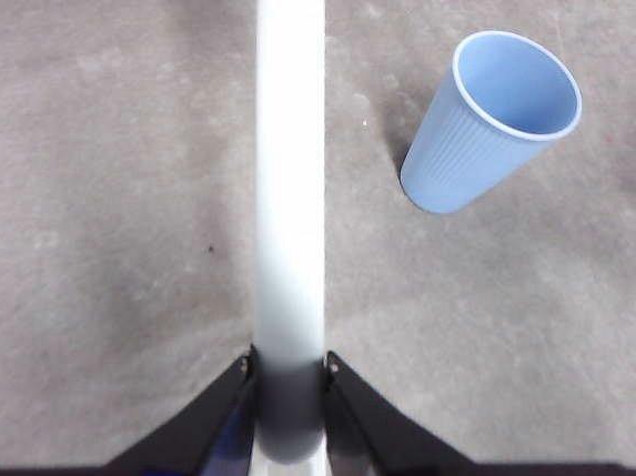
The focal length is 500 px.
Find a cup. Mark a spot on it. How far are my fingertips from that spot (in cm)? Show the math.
Where the fingertips would meet: at (288, 368), depth ≈ 13.3 cm
Cup: at (506, 100), depth ≈ 34.1 cm
Forward = object depth − fingertip depth = 34.1 − 13.3 = 20.8 cm
Right of the fingertips ≈ 14.6 cm
Down from the fingertips ≈ -13.9 cm
Straight-line distance = √(forward² + right² + down²) = √(20.8² + 14.6² + (-13.9)²) = 29.0 cm
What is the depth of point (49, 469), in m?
0.058
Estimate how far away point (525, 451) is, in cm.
31.6
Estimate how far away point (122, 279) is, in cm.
30.9
